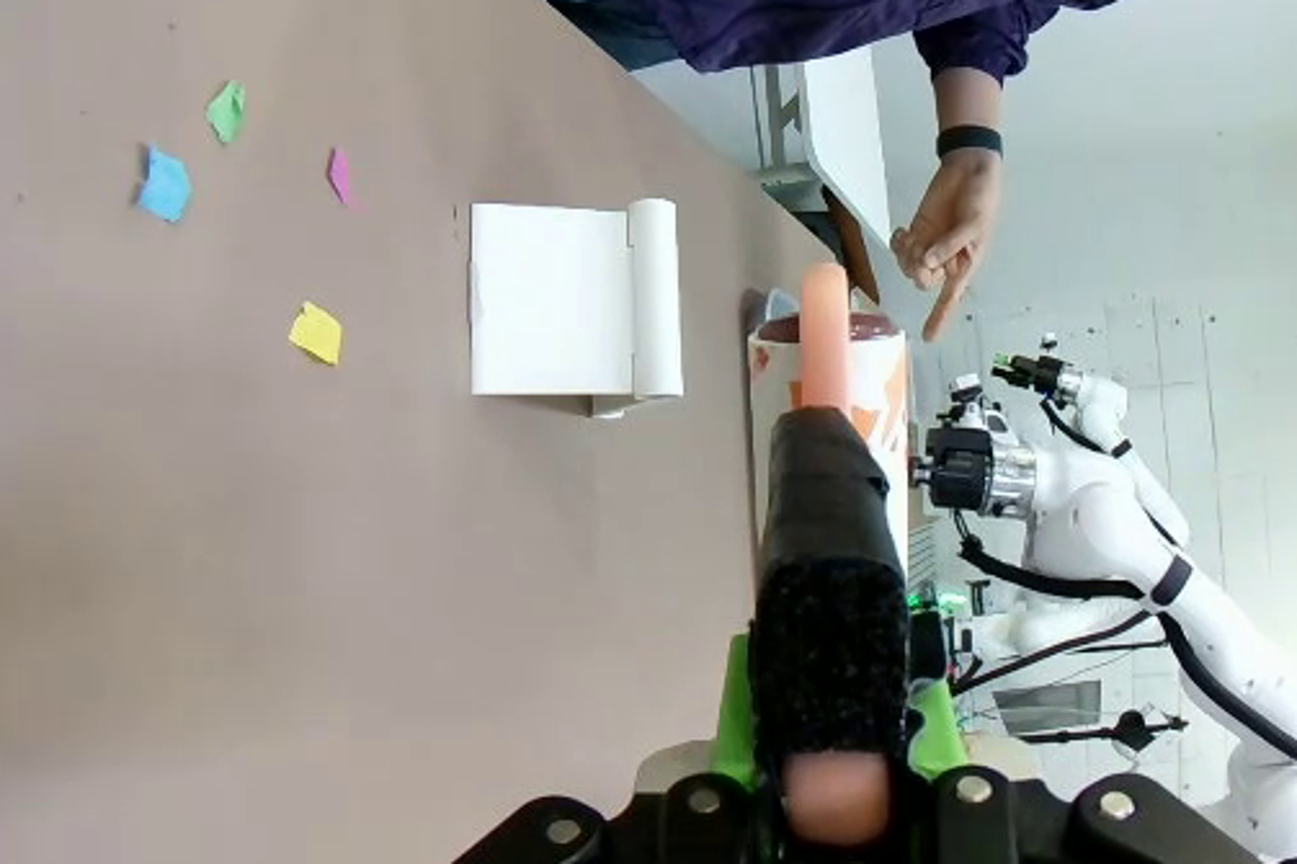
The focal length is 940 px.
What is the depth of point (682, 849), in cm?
9.1
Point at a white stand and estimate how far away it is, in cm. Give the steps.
Pixel: (573, 290)
Edges: (470, 313), (676, 306)
Span in pixels = √((676 − 470)² + (313 − 306)²) = 206 px
Real span ≈ 10.8 cm
Distance from the camera = focal length × real span ÷ span in pixels = 940 × 10.8 ÷ 206 = 49.3 cm
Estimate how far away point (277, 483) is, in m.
0.329
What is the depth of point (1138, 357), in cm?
365.8
